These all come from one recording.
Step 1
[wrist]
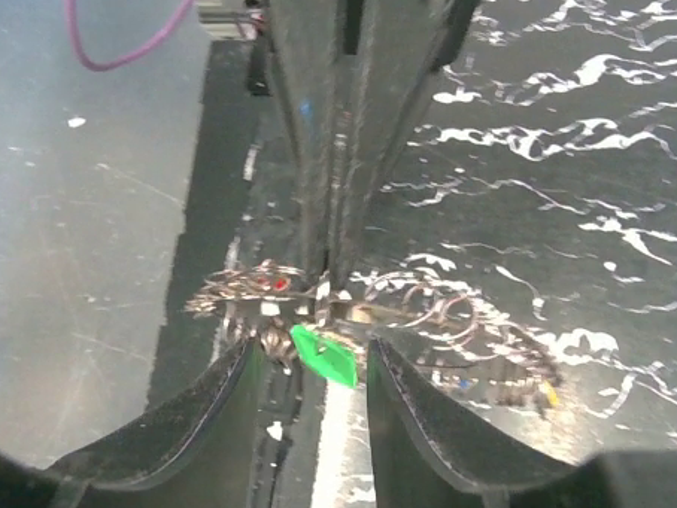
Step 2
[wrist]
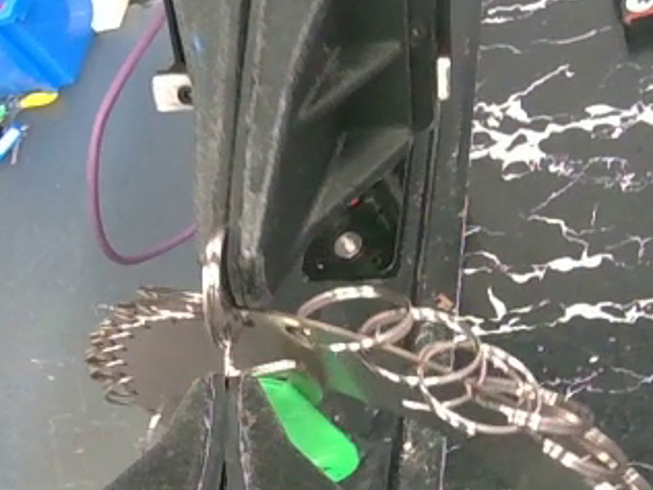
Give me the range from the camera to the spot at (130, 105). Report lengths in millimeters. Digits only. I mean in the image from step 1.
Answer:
552
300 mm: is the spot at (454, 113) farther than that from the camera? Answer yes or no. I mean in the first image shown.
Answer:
yes
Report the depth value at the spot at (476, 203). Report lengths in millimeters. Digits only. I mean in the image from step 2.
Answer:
560
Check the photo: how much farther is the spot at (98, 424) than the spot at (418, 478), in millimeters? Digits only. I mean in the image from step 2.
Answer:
107
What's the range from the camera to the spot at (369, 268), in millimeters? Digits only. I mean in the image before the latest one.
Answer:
467
